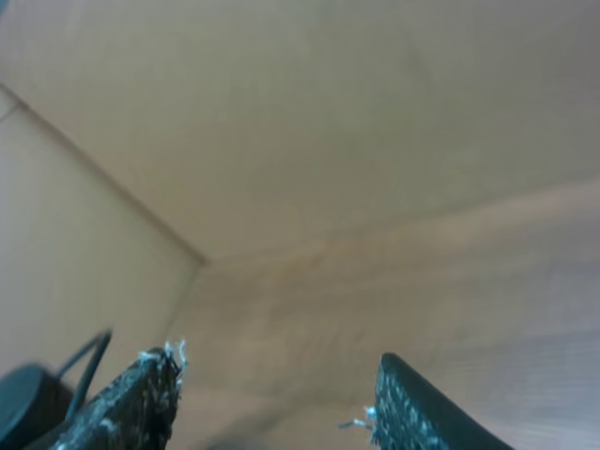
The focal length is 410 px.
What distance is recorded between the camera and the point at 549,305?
0.56 metres

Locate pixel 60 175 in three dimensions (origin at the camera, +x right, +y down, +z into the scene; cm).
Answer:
(-63.6, -13.1, 104.3)

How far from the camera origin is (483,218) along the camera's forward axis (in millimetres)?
718

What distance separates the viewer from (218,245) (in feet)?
3.85

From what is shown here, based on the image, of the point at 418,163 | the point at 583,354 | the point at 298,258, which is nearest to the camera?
the point at 583,354

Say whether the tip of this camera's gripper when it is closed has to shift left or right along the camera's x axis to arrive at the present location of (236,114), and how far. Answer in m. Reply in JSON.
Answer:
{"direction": "left", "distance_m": 0.117}

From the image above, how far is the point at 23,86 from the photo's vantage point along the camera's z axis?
91.7 centimetres

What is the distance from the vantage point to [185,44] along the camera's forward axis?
684 millimetres

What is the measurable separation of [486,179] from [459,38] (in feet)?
0.85

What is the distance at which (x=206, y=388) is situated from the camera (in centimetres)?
88.7

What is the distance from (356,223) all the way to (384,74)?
362 mm

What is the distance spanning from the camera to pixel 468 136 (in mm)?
657

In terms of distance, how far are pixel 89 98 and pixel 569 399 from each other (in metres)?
0.99

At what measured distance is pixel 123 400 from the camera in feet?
0.22

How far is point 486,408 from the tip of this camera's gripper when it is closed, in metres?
0.53

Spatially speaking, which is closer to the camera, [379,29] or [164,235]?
[379,29]

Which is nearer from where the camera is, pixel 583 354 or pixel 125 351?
pixel 583 354

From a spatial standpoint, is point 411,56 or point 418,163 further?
point 418,163

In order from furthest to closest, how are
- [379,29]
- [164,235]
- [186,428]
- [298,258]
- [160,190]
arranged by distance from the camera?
[164,235]
[160,190]
[298,258]
[186,428]
[379,29]

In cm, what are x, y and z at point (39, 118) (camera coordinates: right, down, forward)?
(-69.3, -28.5, 103.8)

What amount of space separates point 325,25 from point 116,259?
84.8 centimetres

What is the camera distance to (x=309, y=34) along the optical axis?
603 mm

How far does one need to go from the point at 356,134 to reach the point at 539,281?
0.36 metres

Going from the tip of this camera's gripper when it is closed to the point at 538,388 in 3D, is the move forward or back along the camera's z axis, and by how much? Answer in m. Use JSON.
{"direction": "forward", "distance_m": 0.407}

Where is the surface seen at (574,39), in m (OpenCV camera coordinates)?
(0.336, -0.228, 0.508)

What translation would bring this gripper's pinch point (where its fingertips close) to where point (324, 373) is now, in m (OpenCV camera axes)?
(0.047, 0.226, 0.622)

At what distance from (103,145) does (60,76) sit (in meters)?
0.19
